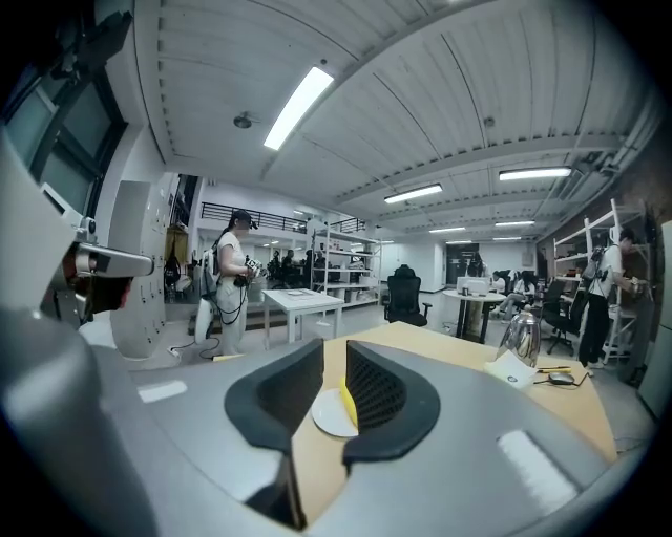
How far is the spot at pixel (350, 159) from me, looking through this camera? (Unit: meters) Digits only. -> 2.391
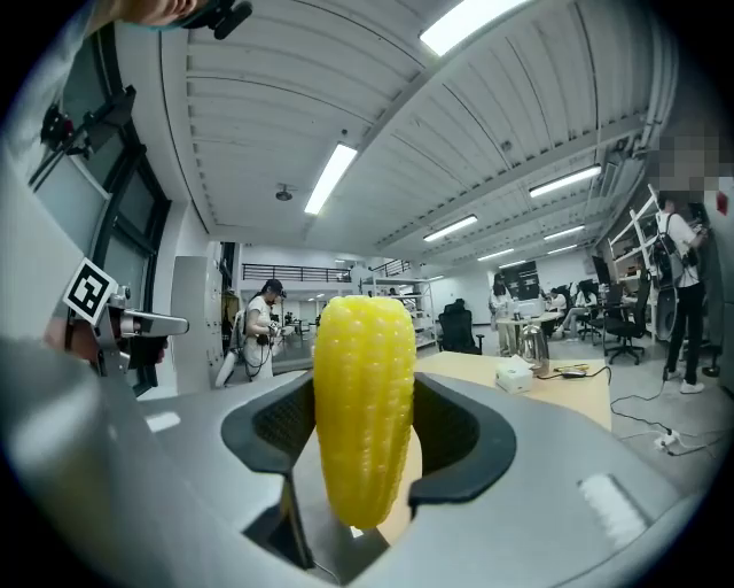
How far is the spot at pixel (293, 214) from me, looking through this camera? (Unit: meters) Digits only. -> 2.730
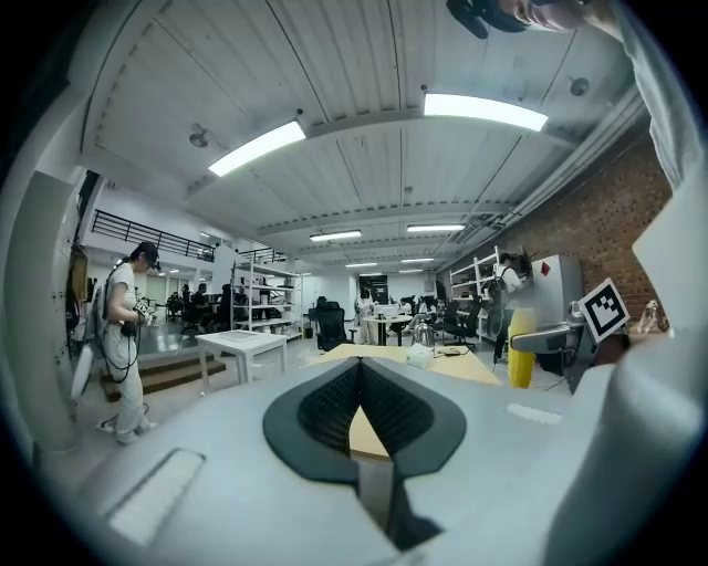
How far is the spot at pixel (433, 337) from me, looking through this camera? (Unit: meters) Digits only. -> 1.002
